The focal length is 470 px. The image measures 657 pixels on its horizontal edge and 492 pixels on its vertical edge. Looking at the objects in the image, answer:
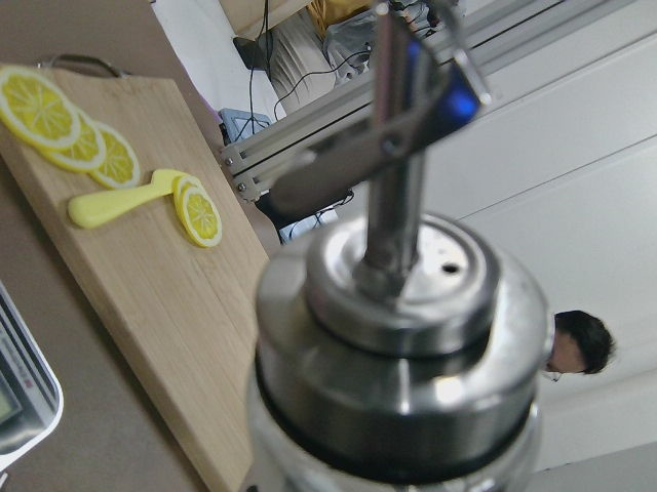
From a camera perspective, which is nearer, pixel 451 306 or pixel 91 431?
pixel 451 306

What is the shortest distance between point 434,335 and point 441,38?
1.367 feet

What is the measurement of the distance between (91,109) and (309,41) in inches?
48.17

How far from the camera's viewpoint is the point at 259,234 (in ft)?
1.838

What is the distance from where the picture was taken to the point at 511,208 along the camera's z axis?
7.682 ft

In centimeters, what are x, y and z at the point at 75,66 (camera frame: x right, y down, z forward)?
(-20.8, -14.6, 38.7)

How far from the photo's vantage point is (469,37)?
0.469 m

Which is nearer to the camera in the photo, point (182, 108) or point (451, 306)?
point (451, 306)

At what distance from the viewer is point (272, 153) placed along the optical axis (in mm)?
548

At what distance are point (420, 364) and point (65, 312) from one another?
9.68 inches

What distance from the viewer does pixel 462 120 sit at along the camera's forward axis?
11.8cm

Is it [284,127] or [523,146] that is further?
[523,146]

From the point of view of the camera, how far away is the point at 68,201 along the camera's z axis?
30.9 centimetres

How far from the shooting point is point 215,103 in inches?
34.70

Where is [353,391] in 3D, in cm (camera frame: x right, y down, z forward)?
(0.7, 4.2, 13.5)

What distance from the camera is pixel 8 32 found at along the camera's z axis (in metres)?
0.342

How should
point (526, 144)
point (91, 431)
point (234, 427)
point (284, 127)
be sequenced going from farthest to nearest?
point (526, 144) > point (284, 127) > point (234, 427) > point (91, 431)

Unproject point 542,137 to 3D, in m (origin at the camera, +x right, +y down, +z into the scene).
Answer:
(0.993, -0.499, 2.214)

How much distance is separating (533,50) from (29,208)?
45.5cm

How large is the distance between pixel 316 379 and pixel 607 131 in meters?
2.422

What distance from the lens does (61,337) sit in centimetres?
28.4

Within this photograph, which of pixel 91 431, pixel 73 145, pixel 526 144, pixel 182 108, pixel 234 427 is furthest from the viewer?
pixel 526 144

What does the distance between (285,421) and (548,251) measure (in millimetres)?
2455
